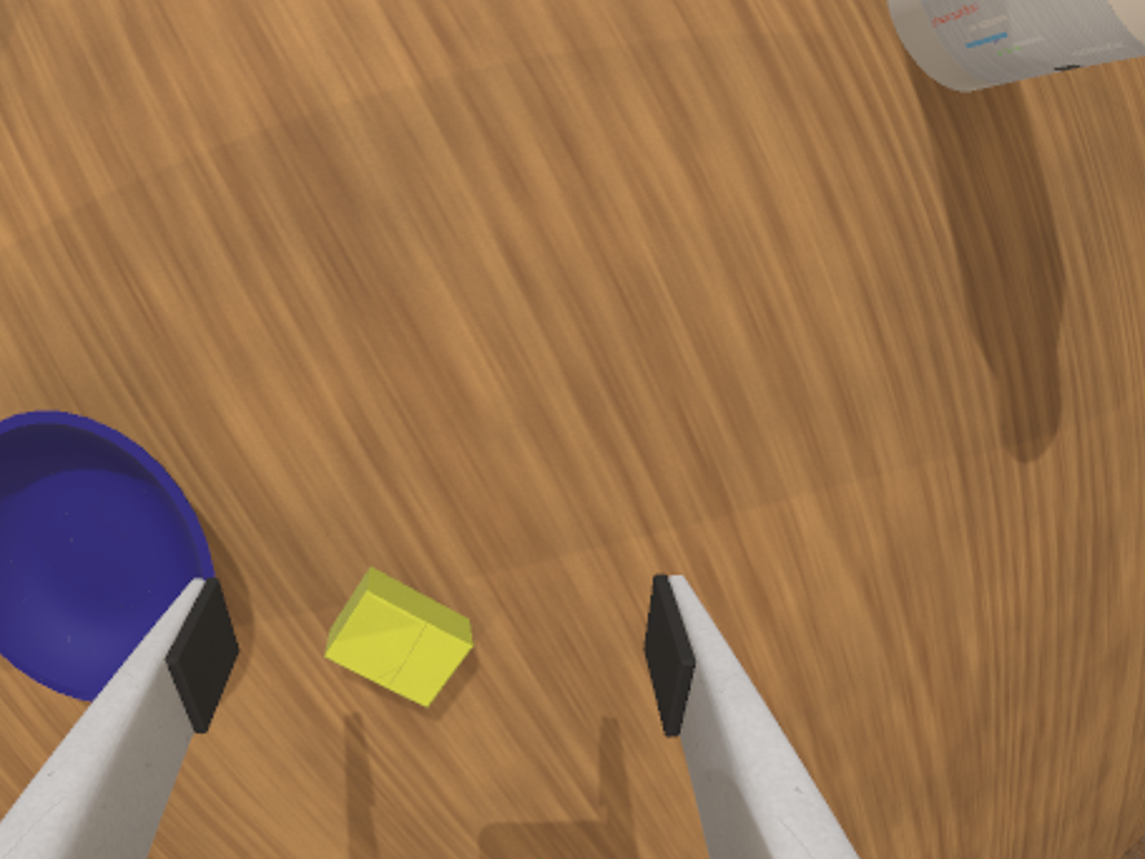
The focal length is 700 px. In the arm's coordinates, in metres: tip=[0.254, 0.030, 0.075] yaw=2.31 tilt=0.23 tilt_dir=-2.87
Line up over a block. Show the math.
Block: at (400, 639)
Going straight down, the gripper lands at: (427, 477)
Offset right in the picture ≈ -0.010 m
Offset up in the picture ≈ -0.036 m
Picture right, in the arm's axes = (cos(yaw), sin(yaw)) = (cos(2.31), sin(2.31)) = (-0.674, 0.739)
Picture up, in the arm's axes = (-sin(yaw), cos(yaw)) = (-0.739, -0.674)
Move = offset right · picture right + offset up · picture up = -0.010 · (-0.674, 0.739) + (-0.036) · (-0.739, -0.674) = (0.033, 0.017) m
Target = tip + move = (0.254, 0.030) + (0.033, 0.017) = (0.287, 0.047) m
Length of the move = √(0.033² + 0.017²) = 0.037 m
Lined up to begin with (within 0.02 m)? 0.037 ≥ 0.02, so no
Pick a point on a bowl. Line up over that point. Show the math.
Bowl: at (69, 546)
Going straight down, the gripper lands at: (427, 477)
Offset right in the picture ≈ -0.099 m
Offset up in the picture ≈ -0.014 m
Picture right, in the arm's axes = (cos(yaw), sin(yaw)) = (cos(2.31), sin(2.31)) = (-0.674, 0.739)
Picture up, in the arm's axes = (-sin(yaw), cos(yaw)) = (-0.739, -0.674)
Move = offset right · picture right + offset up · picture up = -0.099 · (-0.674, 0.739) + (-0.014) · (-0.739, -0.674) = (0.077, -0.064) m
Target = tip + move = (0.254, 0.030) + (0.077, -0.064) = (0.331, -0.034) m
Length of the move = √(0.077² + (-0.064)²) = 0.100 m
Lined up to begin with (within 0.02 m)? 0.100 ≥ 0.02, so no
